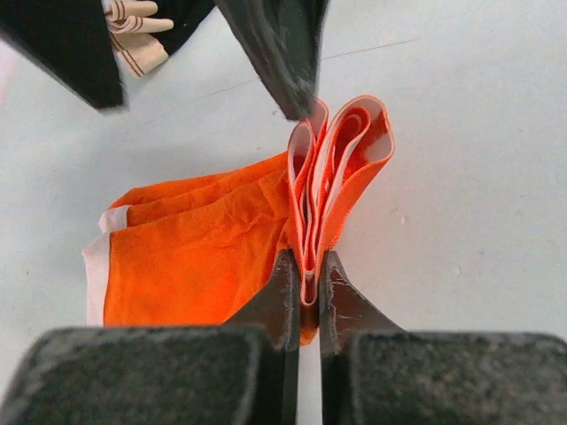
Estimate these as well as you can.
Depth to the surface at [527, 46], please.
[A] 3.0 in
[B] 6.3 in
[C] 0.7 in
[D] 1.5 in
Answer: [B]
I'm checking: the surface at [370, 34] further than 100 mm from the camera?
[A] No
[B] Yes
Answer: [B]
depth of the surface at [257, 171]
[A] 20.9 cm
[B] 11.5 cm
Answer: [A]
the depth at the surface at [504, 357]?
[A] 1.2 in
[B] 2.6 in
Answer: [A]
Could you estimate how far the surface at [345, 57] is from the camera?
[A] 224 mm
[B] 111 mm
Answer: [A]
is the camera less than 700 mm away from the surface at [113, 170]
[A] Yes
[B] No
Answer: [A]
